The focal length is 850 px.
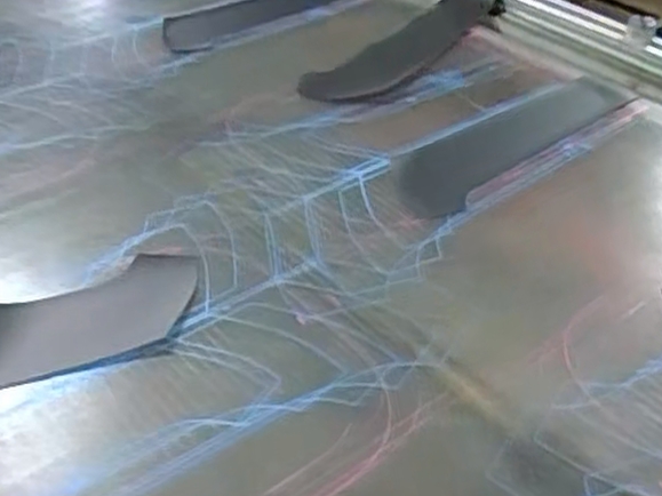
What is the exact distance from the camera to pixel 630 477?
2.025 ft

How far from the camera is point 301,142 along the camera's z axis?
956mm

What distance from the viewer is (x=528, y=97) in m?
1.05

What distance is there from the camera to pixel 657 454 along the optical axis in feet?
2.07

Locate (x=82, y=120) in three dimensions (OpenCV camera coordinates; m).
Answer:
(-0.293, -0.151, 1.016)

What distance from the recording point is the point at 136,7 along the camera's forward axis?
1.31 m

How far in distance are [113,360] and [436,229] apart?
330 millimetres

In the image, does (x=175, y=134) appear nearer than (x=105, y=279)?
No

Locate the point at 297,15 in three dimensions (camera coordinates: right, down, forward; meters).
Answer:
(-0.049, -0.340, 1.231)

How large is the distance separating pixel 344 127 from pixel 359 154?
2.50 inches

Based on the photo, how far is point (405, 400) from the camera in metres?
0.67

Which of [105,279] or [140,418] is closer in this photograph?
[140,418]

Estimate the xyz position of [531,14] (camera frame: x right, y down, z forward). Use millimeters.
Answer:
(283, -331, 1173)

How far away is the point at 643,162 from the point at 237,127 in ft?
1.52

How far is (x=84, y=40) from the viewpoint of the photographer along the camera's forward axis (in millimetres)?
1204

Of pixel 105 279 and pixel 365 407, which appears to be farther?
pixel 105 279

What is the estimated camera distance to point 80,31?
1228 millimetres

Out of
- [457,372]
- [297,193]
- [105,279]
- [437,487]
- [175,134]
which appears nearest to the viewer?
[437,487]

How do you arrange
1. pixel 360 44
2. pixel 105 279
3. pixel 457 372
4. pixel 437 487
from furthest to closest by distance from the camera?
pixel 360 44
pixel 105 279
pixel 457 372
pixel 437 487

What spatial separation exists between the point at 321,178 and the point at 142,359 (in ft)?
0.97

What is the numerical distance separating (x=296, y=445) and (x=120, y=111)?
0.55m

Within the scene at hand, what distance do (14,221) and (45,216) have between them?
29 mm

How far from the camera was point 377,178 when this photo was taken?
91.6cm
